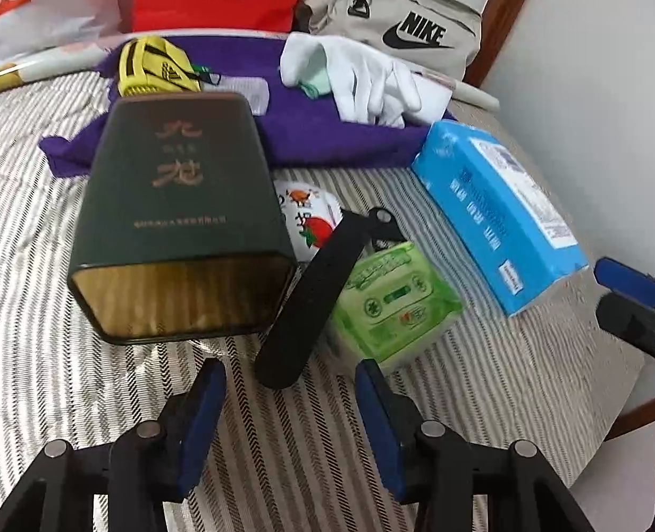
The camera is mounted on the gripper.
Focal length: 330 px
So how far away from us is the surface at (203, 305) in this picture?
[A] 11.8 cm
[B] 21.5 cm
A
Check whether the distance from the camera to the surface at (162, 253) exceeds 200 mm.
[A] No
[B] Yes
A
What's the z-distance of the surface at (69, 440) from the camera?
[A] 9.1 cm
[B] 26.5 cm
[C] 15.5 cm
A
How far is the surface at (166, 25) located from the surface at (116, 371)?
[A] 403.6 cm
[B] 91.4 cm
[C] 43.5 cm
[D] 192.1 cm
C
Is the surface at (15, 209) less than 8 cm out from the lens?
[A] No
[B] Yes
A
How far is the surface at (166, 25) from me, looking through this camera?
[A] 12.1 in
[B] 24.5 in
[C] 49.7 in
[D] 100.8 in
A
